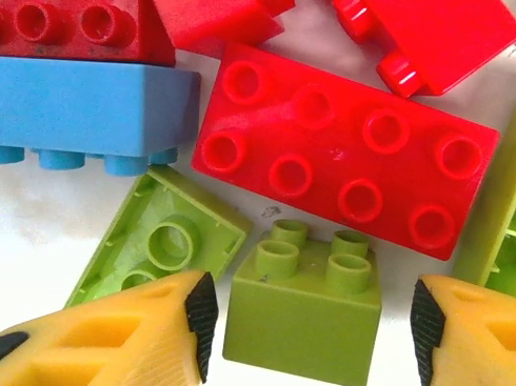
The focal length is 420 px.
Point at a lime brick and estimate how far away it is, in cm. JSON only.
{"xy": [303, 309], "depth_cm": 8.6}
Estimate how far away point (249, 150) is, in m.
0.09
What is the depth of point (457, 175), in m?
0.09
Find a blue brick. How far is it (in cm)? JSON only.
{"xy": [125, 115], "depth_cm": 8.4}
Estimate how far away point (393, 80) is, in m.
0.08
